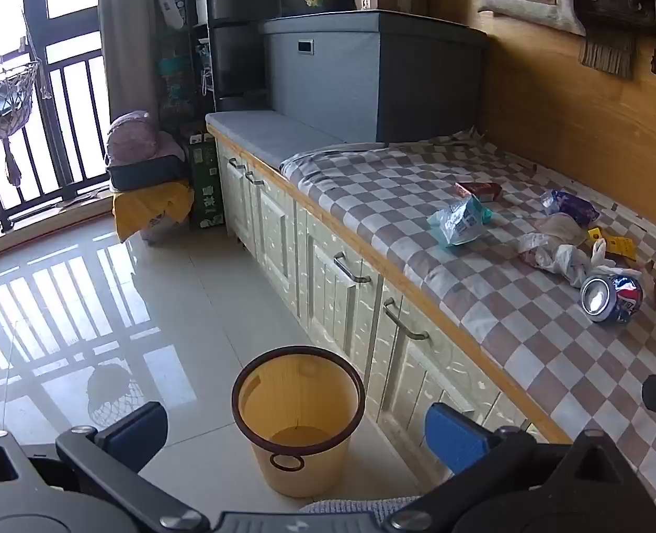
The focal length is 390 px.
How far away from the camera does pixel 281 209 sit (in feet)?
3.30

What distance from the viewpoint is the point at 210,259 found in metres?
1.50

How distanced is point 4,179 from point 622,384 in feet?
8.09

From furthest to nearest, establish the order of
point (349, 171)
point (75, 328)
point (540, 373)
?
point (75, 328), point (349, 171), point (540, 373)

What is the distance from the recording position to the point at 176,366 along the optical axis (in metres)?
1.04

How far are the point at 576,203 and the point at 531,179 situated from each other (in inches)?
8.99

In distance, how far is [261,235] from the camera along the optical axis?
48.29 inches

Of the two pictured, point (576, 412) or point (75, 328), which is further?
point (75, 328)

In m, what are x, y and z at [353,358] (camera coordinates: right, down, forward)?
(0.057, 0.202, 0.846)

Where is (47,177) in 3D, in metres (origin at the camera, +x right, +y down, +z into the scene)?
(-1.505, -0.542, 1.694)

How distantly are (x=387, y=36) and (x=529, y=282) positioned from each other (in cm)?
60.8

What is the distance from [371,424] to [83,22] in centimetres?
209.9

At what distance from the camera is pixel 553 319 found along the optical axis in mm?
432

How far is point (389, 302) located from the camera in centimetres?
64.7

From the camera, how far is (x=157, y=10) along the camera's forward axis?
1.43m

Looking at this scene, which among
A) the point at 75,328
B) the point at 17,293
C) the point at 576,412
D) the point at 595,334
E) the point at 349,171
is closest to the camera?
the point at 576,412

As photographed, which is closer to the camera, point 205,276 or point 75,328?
point 75,328

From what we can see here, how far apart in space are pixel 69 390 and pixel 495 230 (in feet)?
3.83

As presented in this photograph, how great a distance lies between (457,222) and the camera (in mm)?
549

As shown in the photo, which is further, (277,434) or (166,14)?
(166,14)

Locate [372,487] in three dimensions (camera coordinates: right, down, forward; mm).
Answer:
(106, 477, 750)

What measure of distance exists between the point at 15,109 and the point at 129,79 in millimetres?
691

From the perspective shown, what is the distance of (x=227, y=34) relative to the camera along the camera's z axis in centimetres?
123.3
